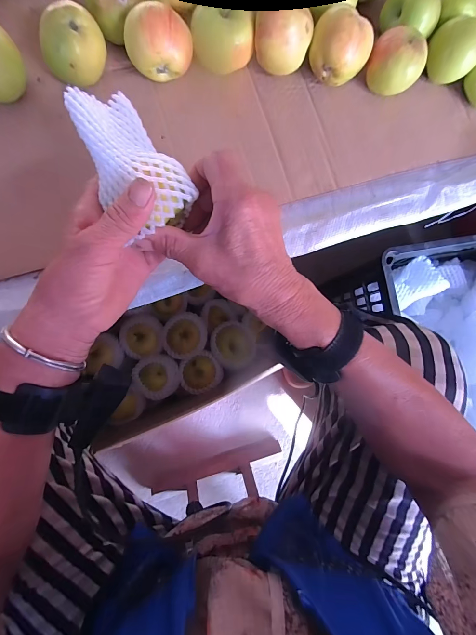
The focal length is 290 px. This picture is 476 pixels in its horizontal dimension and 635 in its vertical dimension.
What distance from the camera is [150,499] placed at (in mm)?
674

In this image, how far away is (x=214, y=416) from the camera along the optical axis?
0.71 meters

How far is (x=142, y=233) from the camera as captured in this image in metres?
0.22

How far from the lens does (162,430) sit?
70.0 centimetres

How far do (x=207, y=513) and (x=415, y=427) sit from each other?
24.4 cm

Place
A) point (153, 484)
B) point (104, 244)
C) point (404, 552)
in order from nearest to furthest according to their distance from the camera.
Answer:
point (104, 244)
point (404, 552)
point (153, 484)

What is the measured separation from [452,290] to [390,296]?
21.3cm

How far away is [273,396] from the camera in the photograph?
733 millimetres

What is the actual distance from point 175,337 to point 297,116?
1.273 ft

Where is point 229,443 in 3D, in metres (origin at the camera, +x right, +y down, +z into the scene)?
(-0.022, 0.305, 0.705)

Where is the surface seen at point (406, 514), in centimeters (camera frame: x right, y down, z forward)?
(16.9, 19.7, 29.3)

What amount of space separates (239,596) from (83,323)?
217 mm

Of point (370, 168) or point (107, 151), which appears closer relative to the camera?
point (107, 151)

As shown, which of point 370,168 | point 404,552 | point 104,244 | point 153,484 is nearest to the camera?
point 104,244

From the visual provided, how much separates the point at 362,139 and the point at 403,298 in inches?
11.76

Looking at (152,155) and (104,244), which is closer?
(104,244)

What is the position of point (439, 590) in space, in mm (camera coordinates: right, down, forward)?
(138, 187, 200)

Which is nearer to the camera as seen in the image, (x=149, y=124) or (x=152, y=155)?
(x=152, y=155)

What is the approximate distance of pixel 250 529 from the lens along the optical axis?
0.33m

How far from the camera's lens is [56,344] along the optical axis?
20.9 cm

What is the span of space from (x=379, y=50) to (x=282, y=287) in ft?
1.03

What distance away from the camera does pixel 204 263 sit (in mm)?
217

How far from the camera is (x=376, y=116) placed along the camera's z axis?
35.6cm
